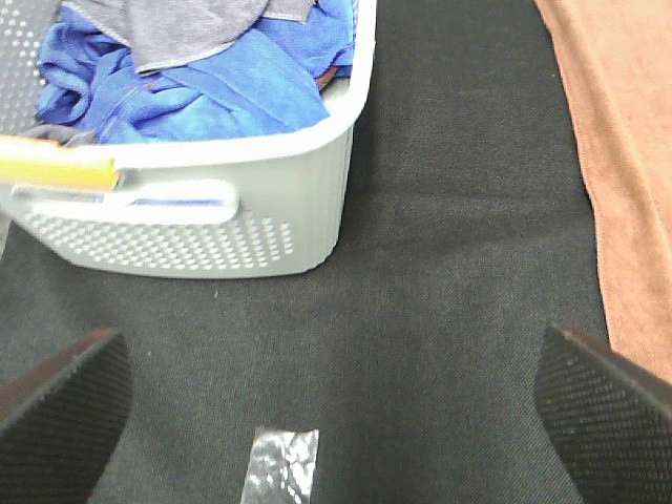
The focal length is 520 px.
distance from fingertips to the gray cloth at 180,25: 41.0 cm
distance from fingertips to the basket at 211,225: 21.4 cm
